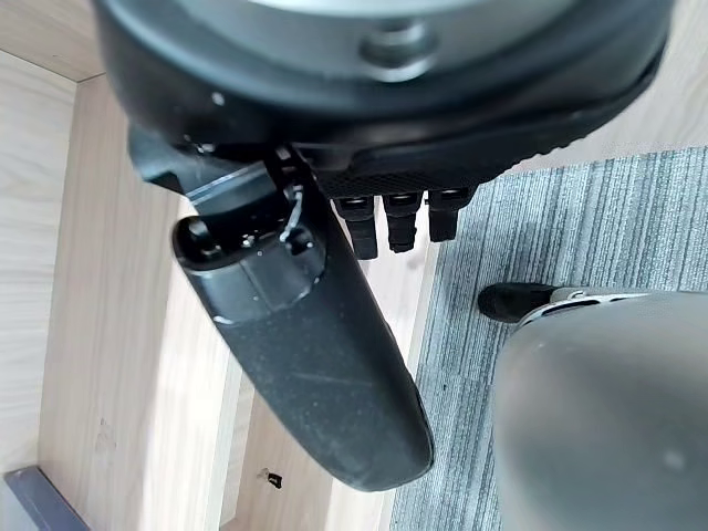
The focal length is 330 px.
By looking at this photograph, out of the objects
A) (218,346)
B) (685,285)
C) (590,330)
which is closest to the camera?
(590,330)

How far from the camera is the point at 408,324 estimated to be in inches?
23.34

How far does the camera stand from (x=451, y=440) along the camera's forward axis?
61.0 centimetres

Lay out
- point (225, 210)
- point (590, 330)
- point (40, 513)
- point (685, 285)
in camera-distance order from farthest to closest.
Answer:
point (685, 285) > point (40, 513) > point (590, 330) > point (225, 210)

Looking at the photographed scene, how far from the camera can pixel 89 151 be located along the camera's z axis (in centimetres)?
34.9

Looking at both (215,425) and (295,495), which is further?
(295,495)

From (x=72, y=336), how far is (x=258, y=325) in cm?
40.1

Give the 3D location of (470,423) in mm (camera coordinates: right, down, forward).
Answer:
(209, 261, 595)

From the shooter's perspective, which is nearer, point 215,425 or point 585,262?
point 215,425

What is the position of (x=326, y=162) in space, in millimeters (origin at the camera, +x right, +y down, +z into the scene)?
(-5, -21, 63)

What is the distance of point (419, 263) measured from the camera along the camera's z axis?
1.927ft

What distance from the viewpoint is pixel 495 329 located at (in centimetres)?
58.0

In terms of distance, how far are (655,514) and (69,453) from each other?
0.474m

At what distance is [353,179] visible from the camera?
0.072 meters

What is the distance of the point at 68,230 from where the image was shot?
373 mm

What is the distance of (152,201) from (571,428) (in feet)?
1.034

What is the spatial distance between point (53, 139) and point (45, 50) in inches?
3.53

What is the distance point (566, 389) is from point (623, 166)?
0.533m

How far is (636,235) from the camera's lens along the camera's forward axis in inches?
19.78

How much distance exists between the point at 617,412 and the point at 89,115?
49.4 cm

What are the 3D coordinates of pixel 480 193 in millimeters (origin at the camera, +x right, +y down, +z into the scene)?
(231, -150, 605)

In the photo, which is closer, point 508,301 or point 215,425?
point 215,425

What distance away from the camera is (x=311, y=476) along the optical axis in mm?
633
